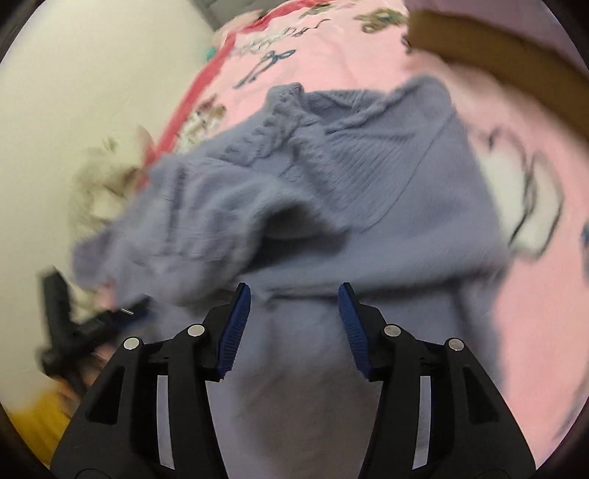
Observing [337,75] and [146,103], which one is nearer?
[337,75]

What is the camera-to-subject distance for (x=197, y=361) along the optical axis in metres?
0.064

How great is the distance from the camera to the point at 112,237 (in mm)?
442

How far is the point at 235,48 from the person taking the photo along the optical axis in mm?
762

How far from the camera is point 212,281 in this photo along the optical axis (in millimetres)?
171

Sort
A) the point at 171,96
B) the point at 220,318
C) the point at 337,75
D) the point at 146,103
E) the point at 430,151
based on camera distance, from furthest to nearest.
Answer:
the point at 171,96, the point at 146,103, the point at 337,75, the point at 430,151, the point at 220,318

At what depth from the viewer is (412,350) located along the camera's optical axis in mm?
65

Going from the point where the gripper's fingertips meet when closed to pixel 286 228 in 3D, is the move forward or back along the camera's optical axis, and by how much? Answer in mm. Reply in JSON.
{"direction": "forward", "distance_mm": 33}

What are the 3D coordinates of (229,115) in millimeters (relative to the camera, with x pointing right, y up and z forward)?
(-126, 233, 396)

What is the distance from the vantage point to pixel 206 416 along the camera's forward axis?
0.142 feet

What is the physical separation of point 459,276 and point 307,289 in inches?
4.09

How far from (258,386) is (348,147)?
0.735 feet

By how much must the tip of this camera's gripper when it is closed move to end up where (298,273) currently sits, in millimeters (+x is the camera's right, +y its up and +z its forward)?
(3, 7, 39)

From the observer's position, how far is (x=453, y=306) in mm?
102

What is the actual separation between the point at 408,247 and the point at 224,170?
0.155 metres

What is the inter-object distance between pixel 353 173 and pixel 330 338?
132 millimetres

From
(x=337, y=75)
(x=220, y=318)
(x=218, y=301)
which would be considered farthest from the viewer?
(x=337, y=75)

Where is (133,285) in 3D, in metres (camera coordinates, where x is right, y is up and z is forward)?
(-0.272, -0.088, 0.309)

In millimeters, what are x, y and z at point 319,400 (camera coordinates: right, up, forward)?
(19, -117, 127)

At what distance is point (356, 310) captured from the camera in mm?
95

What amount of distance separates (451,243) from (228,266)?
158mm

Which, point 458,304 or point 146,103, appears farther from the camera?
point 146,103

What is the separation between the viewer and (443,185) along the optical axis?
13.3 cm

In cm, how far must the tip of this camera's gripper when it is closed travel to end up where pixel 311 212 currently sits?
5.7

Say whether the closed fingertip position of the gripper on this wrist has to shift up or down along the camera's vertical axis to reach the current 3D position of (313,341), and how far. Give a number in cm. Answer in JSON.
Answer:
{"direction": "down", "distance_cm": 3.9}

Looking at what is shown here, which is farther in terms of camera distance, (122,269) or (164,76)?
(164,76)

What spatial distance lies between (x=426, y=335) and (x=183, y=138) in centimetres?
57.6
